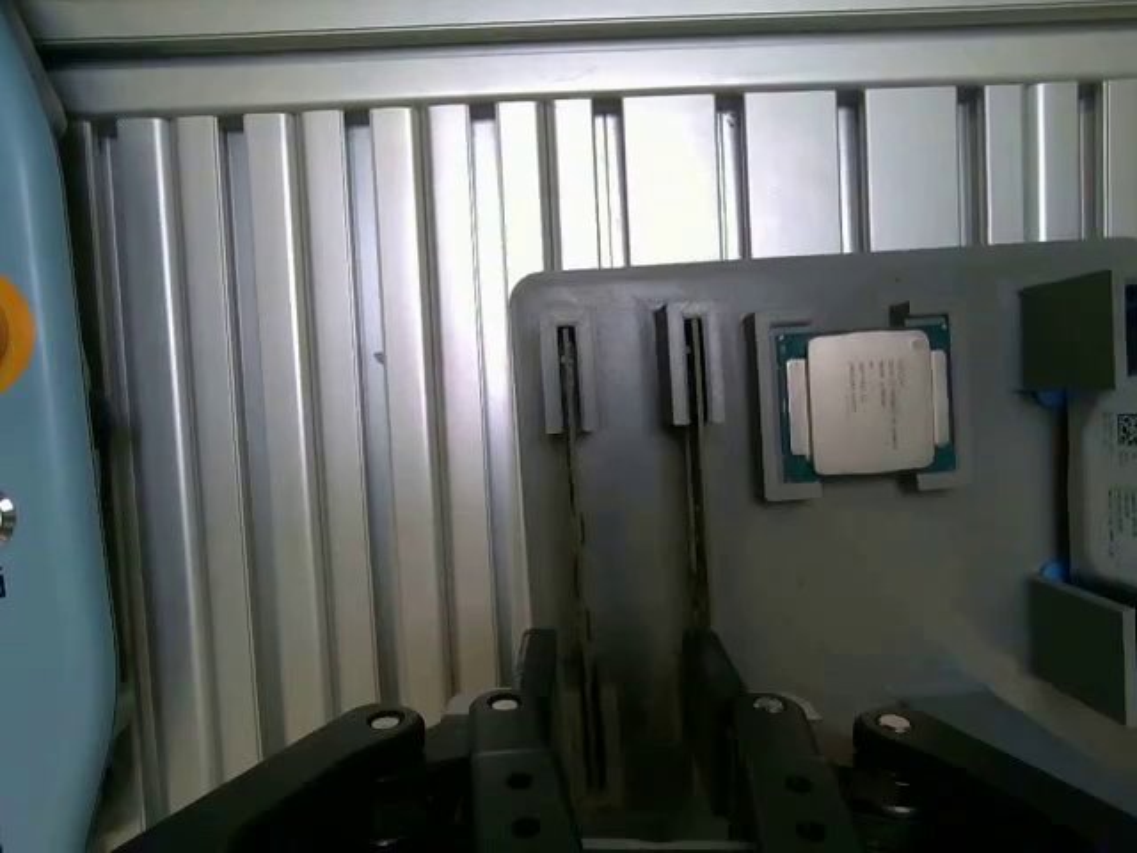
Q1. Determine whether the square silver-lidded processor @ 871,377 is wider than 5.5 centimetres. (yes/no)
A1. No.

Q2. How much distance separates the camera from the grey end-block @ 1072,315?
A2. About 19.9 centimetres.

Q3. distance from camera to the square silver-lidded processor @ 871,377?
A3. About 20.9 centimetres.

